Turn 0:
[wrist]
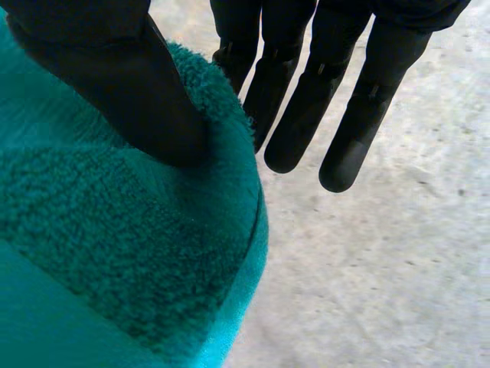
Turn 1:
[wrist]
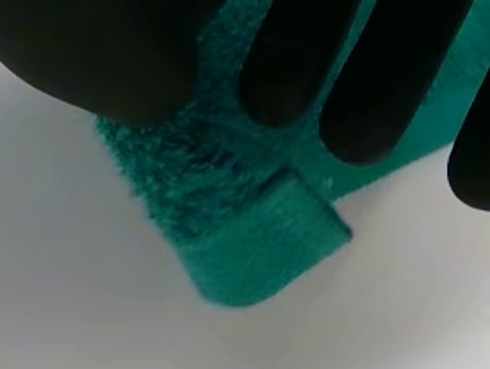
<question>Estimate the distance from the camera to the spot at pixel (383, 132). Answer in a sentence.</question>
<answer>The spot at pixel (383, 132) sits about 12.9 cm away.</answer>
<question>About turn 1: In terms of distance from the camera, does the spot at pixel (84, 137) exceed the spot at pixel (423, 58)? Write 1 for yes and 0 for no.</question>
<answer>1</answer>
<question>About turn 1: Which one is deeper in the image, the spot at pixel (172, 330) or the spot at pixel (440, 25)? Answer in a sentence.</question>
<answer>That would be the spot at pixel (172, 330).</answer>
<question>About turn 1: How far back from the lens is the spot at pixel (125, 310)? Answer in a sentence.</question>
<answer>Its depth is about 20.7 cm.</answer>
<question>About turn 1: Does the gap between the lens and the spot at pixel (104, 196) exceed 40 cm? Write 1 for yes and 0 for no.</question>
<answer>0</answer>
